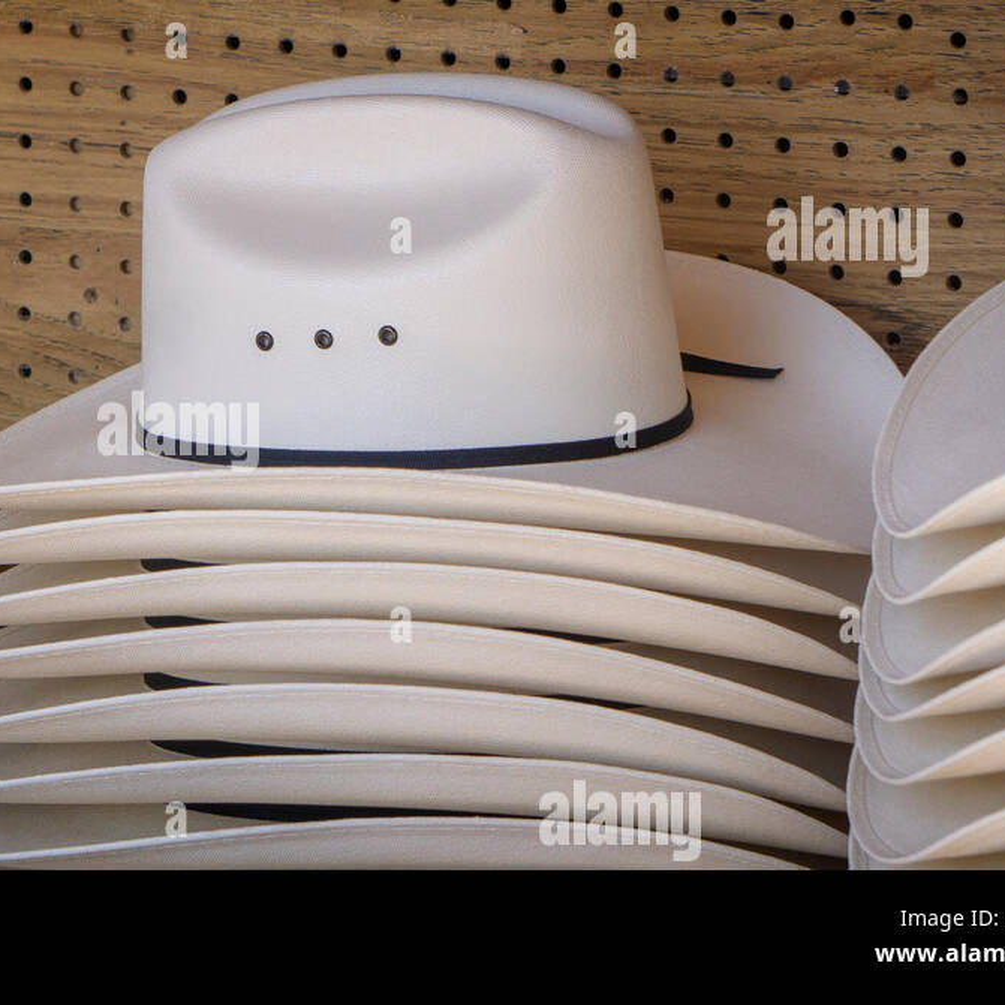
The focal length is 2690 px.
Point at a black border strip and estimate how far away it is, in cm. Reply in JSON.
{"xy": [426, 456], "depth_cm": 94.6}
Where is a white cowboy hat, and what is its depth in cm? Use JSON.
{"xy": [453, 339], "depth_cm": 94.4}
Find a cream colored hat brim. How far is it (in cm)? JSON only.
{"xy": [662, 493], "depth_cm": 92.5}
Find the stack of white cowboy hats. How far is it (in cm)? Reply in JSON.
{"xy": [420, 518], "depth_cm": 90.5}
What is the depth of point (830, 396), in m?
1.044
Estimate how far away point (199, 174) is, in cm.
98.9
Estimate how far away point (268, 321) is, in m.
0.959
